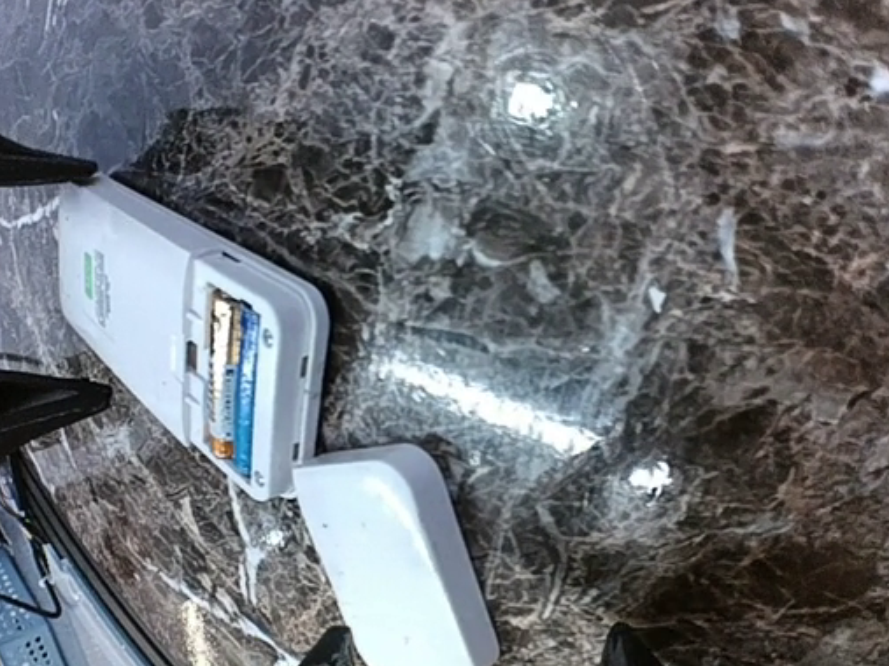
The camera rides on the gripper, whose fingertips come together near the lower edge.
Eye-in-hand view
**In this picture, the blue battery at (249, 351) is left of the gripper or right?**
left

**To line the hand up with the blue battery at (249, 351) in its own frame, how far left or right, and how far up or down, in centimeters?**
left: 4.8 / up: 3.4

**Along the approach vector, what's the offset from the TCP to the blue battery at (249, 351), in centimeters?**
4.7

